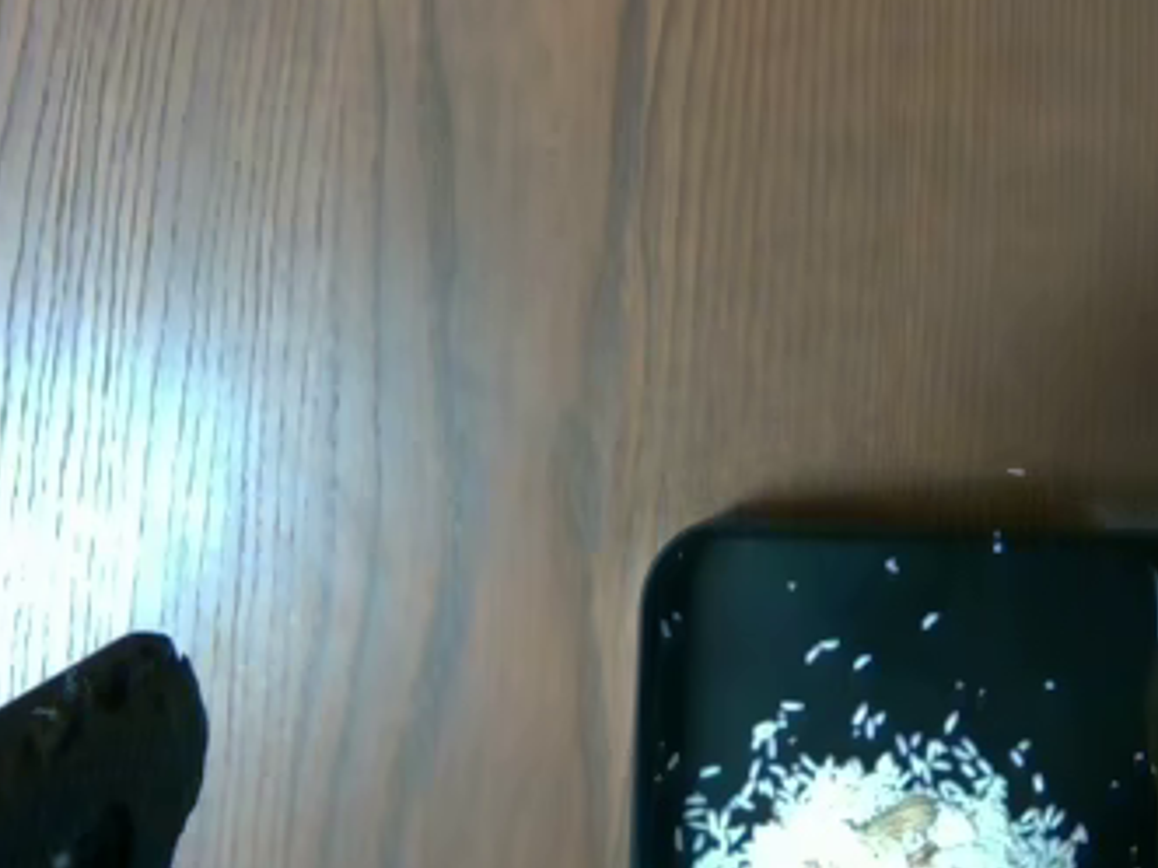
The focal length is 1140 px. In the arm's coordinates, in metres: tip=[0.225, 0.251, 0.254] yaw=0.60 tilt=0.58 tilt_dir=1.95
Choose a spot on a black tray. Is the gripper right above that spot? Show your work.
Black tray: at (1058, 603)
Spot straight below the gripper: (542, 489)
Offset right in the picture ≈ 0.168 m
Offset up in the picture ≈ -0.038 m
Picture right, in the arm's axes = (cos(yaw), sin(yaw)) = (cos(0.60), sin(0.60)) = (0.825, 0.565)
Picture up, in the arm's axes = (-sin(yaw), cos(yaw)) = (-0.565, 0.825)
Move = offset right · picture right + offset up · picture up = 0.168 · (0.825, 0.565) + (-0.038) · (-0.565, 0.825) = (0.160, 0.064) m
New position = tip + move = (0.225, 0.251) + (0.160, 0.064) = (0.385, 0.315) m
Distance to move = √(0.160² + 0.064²) = 0.172 m
Lined up (within 0.02 m)? 0.172 ≥ 0.02, so no
